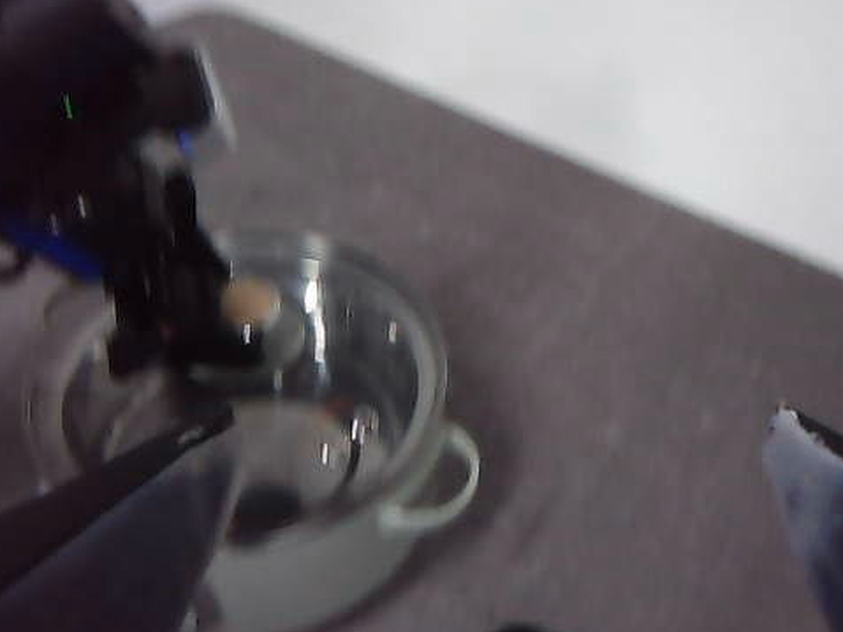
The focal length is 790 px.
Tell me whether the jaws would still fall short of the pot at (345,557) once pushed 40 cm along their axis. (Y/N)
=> N.
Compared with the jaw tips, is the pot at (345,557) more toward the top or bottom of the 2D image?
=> Bottom.
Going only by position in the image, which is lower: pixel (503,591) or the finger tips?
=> Pixel (503,591).
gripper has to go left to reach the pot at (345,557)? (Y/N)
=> Y.
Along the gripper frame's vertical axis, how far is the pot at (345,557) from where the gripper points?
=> Down: 23.4 cm.
